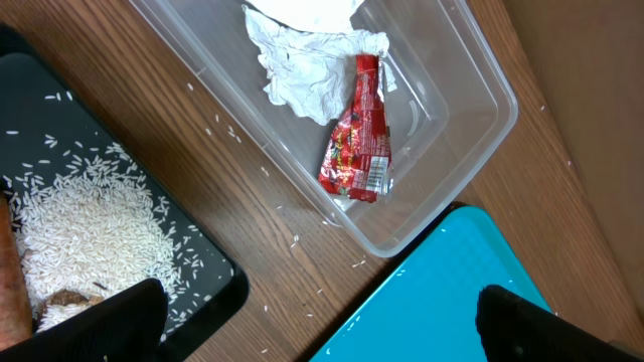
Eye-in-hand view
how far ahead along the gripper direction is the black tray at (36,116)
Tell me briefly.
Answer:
6.7 inches along the approach axis.
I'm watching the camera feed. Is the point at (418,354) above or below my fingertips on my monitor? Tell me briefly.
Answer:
In the camera image, the point at (418,354) is below the fingertips.
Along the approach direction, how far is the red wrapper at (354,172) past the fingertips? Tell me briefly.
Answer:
8.5 inches along the approach axis.
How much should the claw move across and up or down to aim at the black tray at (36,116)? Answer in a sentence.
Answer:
Correction is 8.5 inches left and 0.4 inches up.
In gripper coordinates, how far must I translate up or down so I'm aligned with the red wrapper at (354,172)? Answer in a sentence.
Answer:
Go 2.3 inches down.
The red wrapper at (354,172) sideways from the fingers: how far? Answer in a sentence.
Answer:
That's 1.2 inches right.
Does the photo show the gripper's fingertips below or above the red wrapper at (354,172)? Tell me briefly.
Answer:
The gripper's fingertips appear below the red wrapper at (354,172) in the photo.
